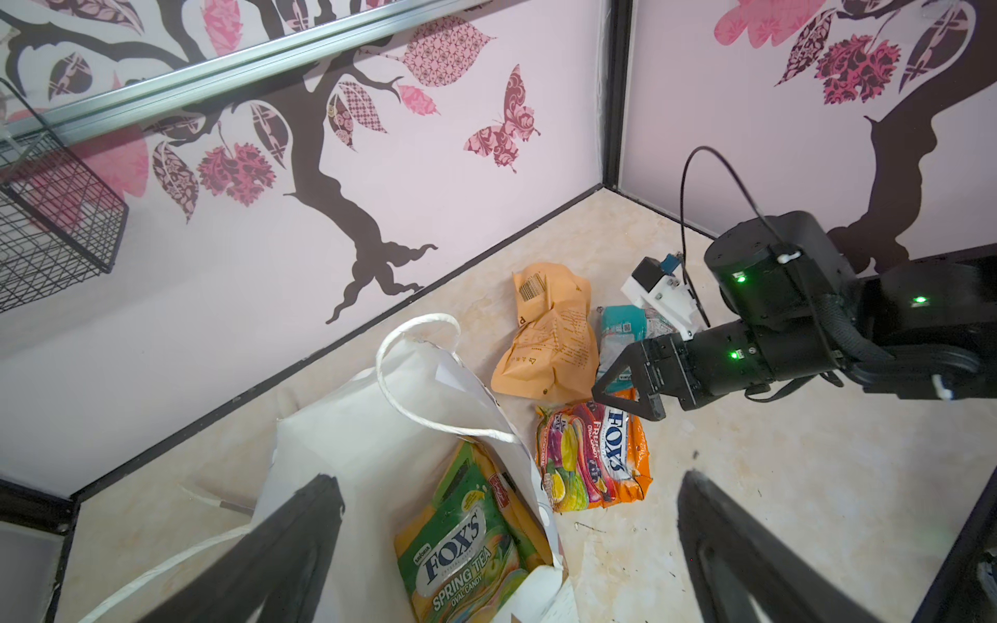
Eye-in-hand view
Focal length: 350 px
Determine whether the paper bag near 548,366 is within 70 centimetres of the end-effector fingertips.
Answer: Yep
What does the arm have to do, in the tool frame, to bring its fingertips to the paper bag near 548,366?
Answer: 7.0 centimetres right, 22.5 centimetres down, 34.9 centimetres forward
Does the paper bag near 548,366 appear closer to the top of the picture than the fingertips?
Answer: Yep
